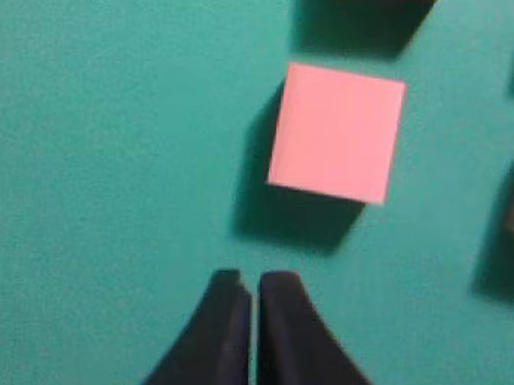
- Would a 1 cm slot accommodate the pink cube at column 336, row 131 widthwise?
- nope
